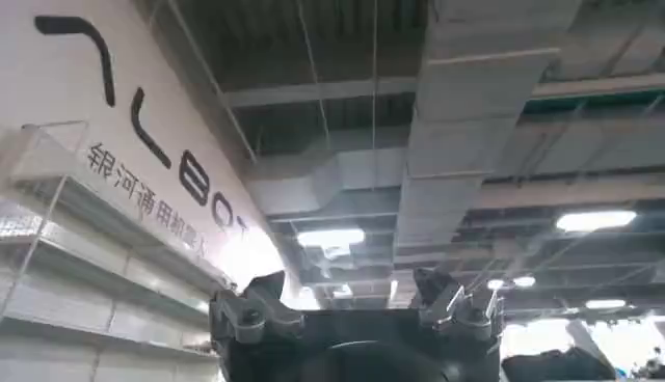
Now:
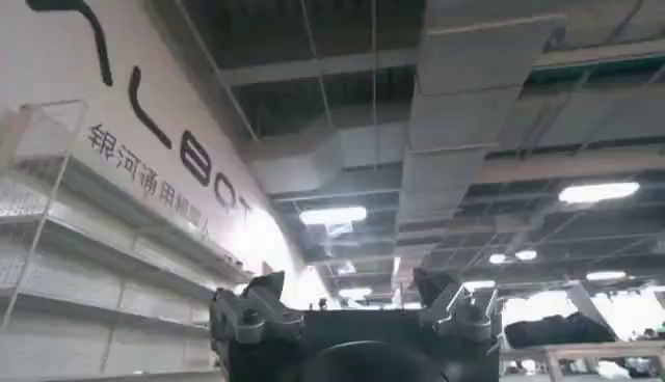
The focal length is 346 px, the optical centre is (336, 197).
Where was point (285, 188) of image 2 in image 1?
[282, 209]
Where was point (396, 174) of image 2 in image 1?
[394, 198]
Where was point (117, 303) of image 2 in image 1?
[106, 327]
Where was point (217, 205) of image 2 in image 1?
[214, 224]
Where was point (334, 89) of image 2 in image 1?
[334, 113]
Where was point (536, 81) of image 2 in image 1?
[533, 110]
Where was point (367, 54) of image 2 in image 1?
[367, 81]
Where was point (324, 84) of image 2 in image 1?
[324, 108]
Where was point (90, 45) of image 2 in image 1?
[96, 67]
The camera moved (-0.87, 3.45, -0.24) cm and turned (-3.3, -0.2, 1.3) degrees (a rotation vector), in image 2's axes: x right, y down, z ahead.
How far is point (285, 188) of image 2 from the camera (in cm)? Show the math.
Same point in image 1: (282, 209)
Lens distortion: small
Corrected for the turn = (282, 209) rotated by (3.3, 0.2, -1.3) degrees = (283, 190)
Parallax in x = 283 − 285 = -2 px, too small to triangulate
Depth ≈ 614.6 cm
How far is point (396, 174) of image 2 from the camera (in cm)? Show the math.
Same point in image 1: (394, 198)
Lens distortion: small
Corrected for the turn = (394, 198) rotated by (3.3, 0.2, -1.3) degrees = (395, 177)
Parallax in y = 177 − 174 = 3 px, too small to triangulate
Depth ≈ 623.6 cm
